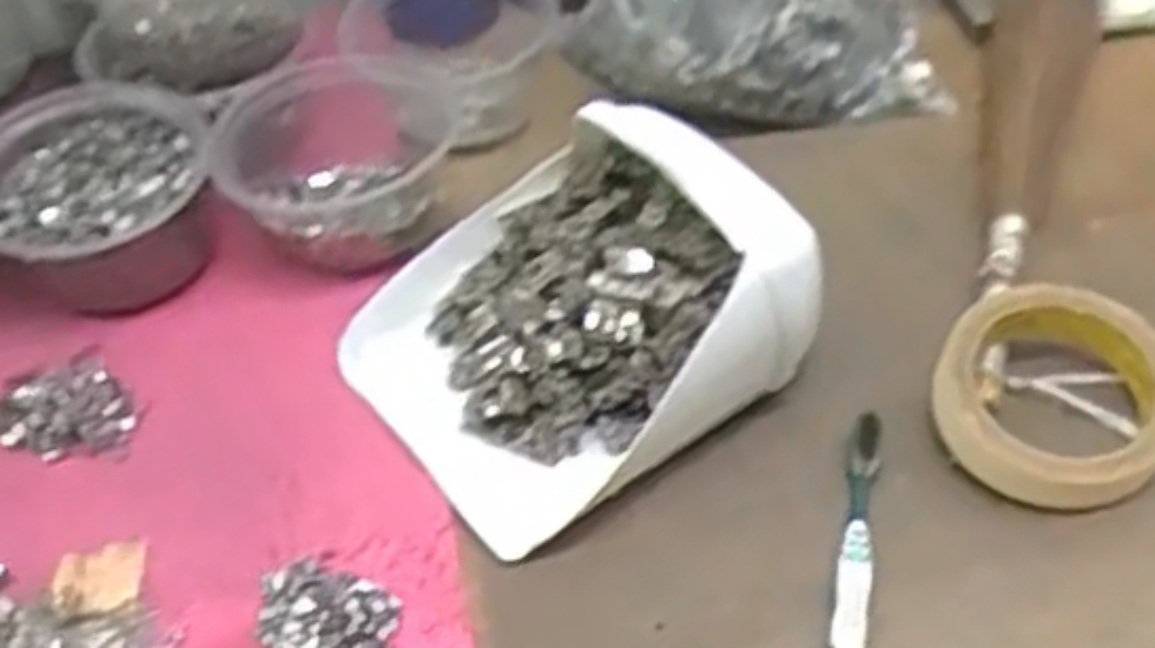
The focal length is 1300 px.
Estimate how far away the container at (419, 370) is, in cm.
54.9
